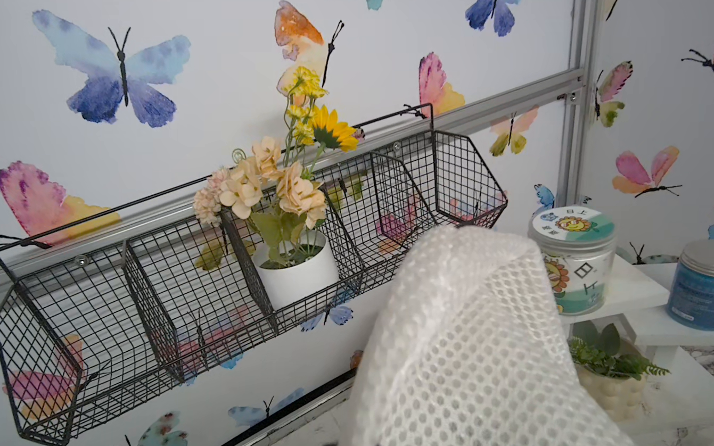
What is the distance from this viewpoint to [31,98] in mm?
368

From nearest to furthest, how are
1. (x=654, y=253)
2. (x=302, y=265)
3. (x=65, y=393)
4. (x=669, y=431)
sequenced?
(x=302, y=265)
(x=65, y=393)
(x=669, y=431)
(x=654, y=253)

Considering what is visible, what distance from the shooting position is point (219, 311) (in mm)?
518

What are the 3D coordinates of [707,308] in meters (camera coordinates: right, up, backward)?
(0.412, -0.096, -0.427)

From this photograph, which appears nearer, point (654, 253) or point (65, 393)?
point (65, 393)

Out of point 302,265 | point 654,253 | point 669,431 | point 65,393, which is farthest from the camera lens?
point 654,253

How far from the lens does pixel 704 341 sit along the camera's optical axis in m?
0.435

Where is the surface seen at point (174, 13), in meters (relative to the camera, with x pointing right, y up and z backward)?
(-0.201, 0.213, -0.410)

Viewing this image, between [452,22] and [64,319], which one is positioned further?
[452,22]

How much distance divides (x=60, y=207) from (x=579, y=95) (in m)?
0.856

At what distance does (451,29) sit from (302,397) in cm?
64.6

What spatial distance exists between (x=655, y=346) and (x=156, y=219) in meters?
0.641

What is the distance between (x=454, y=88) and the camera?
0.618 m

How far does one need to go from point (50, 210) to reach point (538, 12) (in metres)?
0.770

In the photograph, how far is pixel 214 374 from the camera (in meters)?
0.556

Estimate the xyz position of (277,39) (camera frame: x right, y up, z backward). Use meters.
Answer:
(-0.101, 0.212, -0.469)

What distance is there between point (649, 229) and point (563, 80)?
1.022 feet

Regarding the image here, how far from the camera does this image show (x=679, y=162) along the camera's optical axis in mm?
640

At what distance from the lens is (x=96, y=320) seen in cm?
41.9

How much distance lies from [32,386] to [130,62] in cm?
38.1

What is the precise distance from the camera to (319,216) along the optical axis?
0.345 metres

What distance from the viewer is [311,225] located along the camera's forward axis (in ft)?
1.151

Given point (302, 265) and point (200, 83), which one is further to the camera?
point (200, 83)
